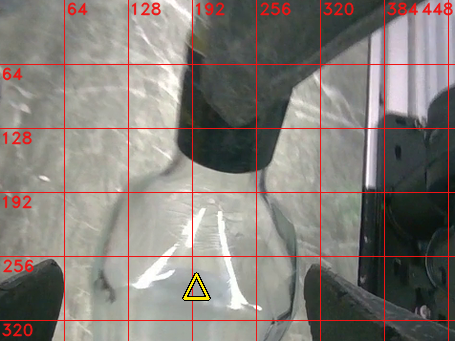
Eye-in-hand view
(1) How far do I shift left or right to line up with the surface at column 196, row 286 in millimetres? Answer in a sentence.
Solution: I'd say 6 millimetres to the right.
